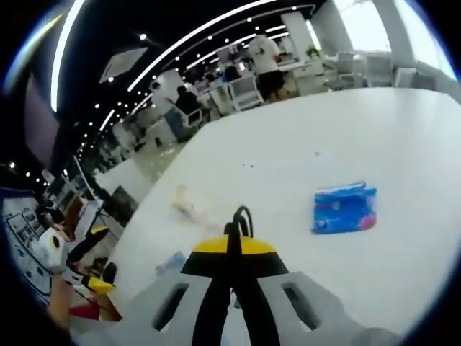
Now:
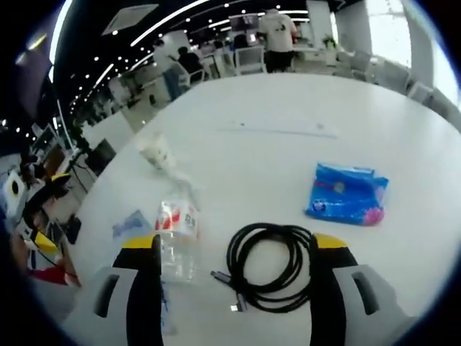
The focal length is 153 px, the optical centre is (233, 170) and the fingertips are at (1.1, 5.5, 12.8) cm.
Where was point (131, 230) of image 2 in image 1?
[175, 268]
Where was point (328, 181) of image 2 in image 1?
[326, 203]
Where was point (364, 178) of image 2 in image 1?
[355, 194]
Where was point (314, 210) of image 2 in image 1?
[318, 228]
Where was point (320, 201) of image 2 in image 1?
[322, 220]
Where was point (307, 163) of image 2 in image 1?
[309, 191]
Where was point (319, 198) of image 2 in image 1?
[321, 218]
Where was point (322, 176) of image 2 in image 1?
[320, 201]
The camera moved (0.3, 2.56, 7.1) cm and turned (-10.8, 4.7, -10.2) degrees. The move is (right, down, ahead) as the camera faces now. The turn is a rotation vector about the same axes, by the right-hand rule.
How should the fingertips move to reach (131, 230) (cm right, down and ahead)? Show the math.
In image 1: (175, 268)
Lens distortion: too large to triangulate
Depth ≈ 22.0 cm
Right of the camera ≈ -18.9 cm
Down from the camera ≈ 11.1 cm
From the fingertips = (right, down, depth) - fingertips = (-18.9, 11.1, 22.0) - (1.1, 5.5, 12.8) = (-20.0, 5.6, 9.2) cm
Between the fingers? no
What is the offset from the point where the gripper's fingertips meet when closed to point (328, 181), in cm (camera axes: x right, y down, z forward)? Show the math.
In image 1: (326, 203)
Lens distortion: large, but it has little effect on this depth
Corrected for the turn = (326, 203) rotated by (10.8, -4.7, 10.2) degrees = (303, 187)
Disparity in x = 303 - 328 = -25 px
Pixels from centre = 303 - 233 = 70 px
Depth = (focal length * move right - pixels from centre * move ahead) / disparity = (153 * 0.3 - 70 * 7.1) / (-25) = (45.9 - 497) / (-25) = -451.1 / (-25) = 18.0 cm
Right of the camera ≈ 12.9 cm
Down from the camera ≈ 1.5 cm
From the fingertips = (right, down, depth) - fingertips = (12.9, 1.5, 18.0) - (1.1, 5.5, 12.8) = (11.8, -4.0, 5.2) cm
Between the fingers? no
